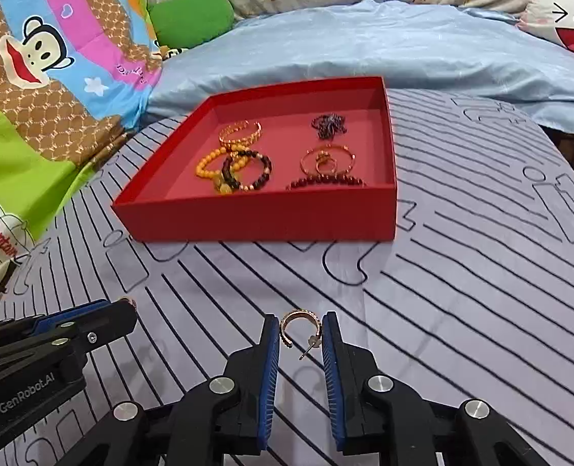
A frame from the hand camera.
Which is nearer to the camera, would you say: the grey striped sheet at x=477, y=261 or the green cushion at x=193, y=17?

the grey striped sheet

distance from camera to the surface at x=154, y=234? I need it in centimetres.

27 cm

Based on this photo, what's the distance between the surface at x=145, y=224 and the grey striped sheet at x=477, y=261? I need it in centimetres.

27 cm

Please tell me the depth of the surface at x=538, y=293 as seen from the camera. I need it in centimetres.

16 cm

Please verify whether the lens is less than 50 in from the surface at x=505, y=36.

yes

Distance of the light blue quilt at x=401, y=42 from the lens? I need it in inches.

22 in

